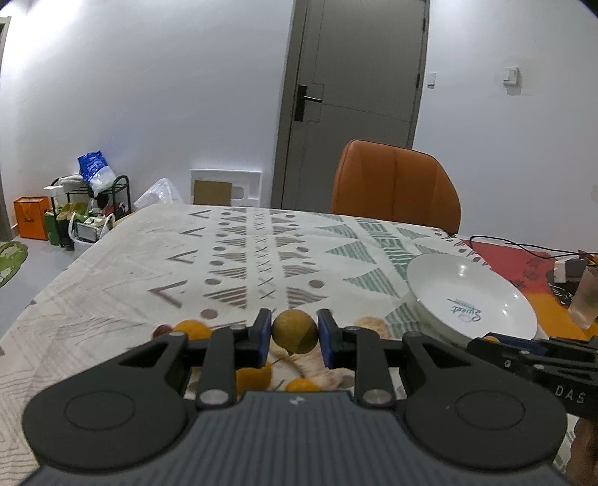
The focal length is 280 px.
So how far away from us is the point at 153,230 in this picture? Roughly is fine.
Around 0.43 metres
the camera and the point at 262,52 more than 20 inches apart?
Yep
